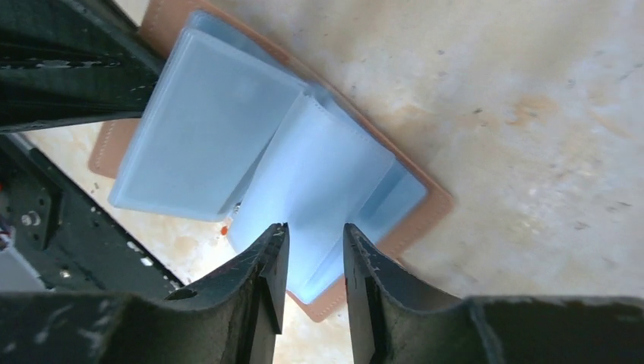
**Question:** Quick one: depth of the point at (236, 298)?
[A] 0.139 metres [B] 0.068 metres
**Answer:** [B] 0.068 metres

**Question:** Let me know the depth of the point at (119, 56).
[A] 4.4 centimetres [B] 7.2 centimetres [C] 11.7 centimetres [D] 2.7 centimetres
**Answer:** [C] 11.7 centimetres

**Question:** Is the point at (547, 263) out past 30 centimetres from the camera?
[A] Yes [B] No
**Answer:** [B] No

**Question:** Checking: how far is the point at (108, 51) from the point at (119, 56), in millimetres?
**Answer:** 4 millimetres.

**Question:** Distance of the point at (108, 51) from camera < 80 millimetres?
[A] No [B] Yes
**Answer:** [A] No

